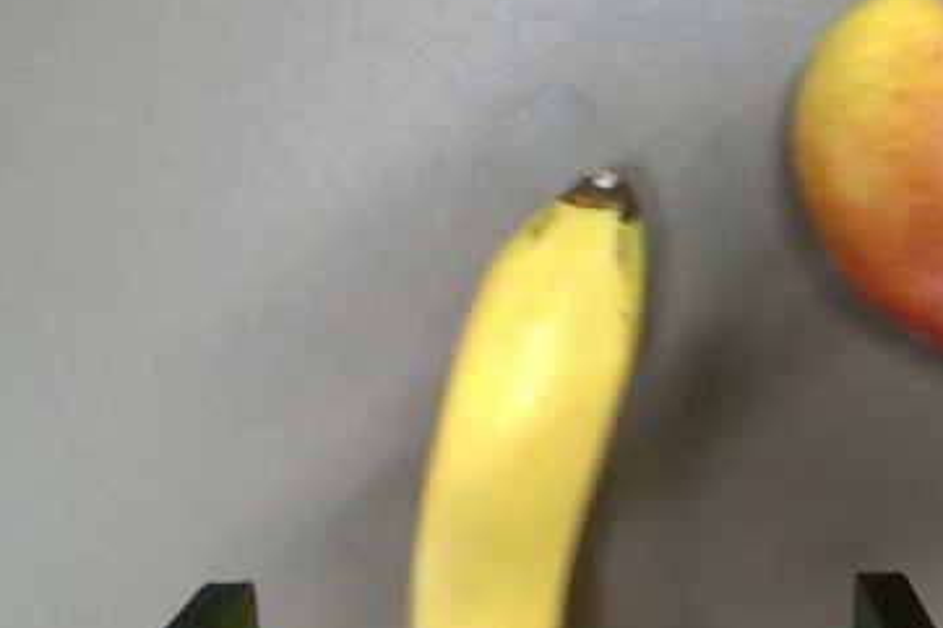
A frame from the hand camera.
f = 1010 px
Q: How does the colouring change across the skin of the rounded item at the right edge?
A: It blends from yellow near the top to orange and red lower down.
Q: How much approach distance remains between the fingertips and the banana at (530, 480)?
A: 3 centimetres
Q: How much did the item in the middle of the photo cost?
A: I can't tell its price from the photo.
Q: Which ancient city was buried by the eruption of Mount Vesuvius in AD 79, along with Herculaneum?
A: Pompeii
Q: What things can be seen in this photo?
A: A banana, a rounded yellow-and-red fruit, two dark gripper tips and a grey surface
